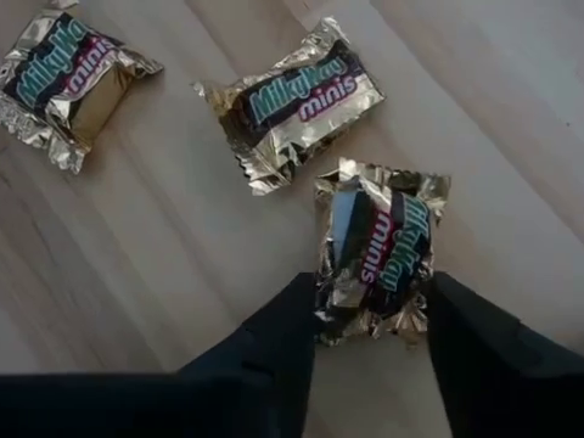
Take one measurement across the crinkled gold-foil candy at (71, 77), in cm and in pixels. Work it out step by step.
True span ≈ 3.8 cm
Edge pixels: (22, 142), (104, 34)
Span in the image = sqrt((104 - 22)^2 + (142 - 34)^2) = 136 px
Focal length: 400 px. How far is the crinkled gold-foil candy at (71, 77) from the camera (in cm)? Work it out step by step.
Distance from the camera = focal length * true span / span in the image = 400 * 3.8 / 136 = 11.2 cm
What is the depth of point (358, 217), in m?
0.093
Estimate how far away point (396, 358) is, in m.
0.109
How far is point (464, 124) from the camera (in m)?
0.120
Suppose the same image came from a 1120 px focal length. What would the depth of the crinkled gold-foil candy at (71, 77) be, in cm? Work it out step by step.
Distance from the camera = focal length * true span / span in the image = 1120 * 3.8 / 136 = 31.3 cm
